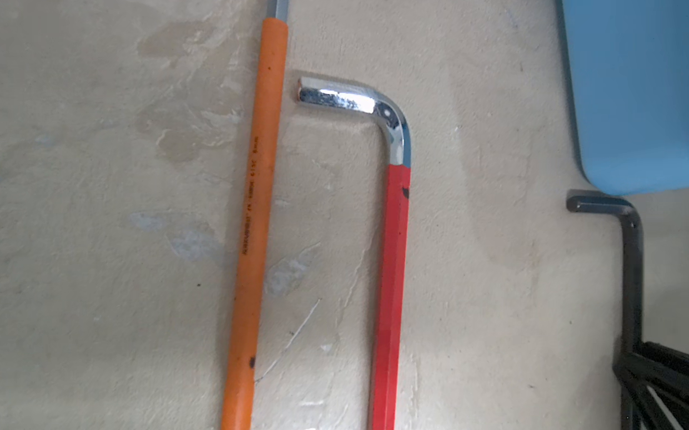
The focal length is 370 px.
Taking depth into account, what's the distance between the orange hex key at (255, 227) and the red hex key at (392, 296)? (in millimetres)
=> 61 millimetres
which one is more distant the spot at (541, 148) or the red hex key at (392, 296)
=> The spot at (541, 148)
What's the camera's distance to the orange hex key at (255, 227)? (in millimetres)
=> 148 millimetres
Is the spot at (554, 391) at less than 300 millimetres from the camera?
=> Yes
